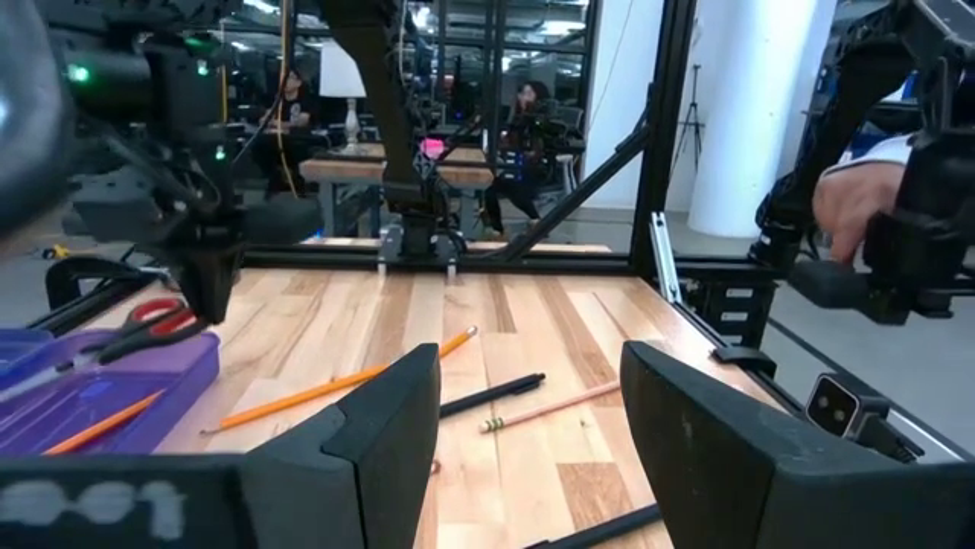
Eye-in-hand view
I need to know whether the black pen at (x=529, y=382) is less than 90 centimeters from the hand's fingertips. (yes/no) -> Yes
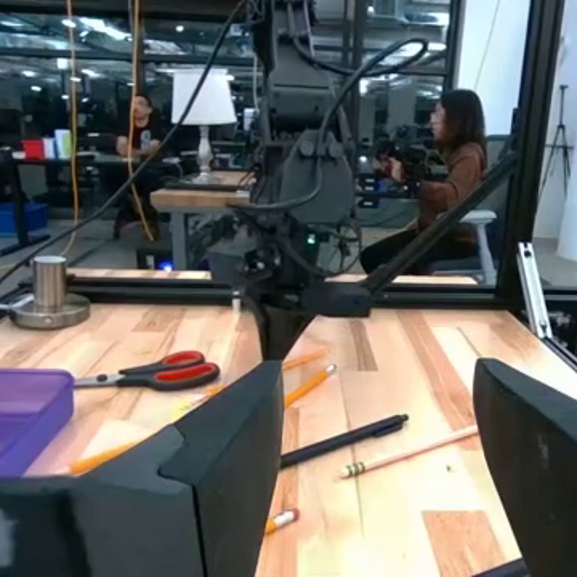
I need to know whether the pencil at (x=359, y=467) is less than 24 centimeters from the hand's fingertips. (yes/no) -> No
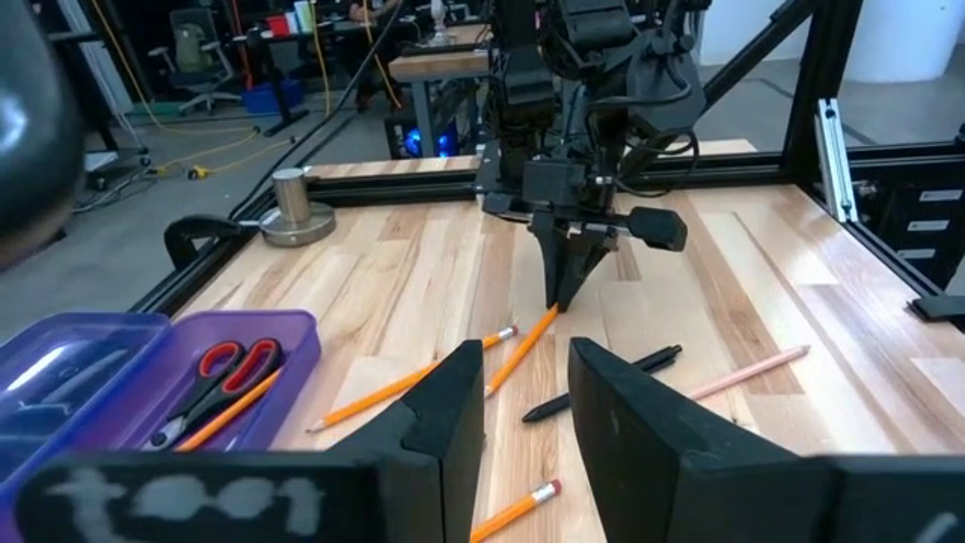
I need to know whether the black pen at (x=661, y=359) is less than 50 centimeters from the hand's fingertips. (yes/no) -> Yes
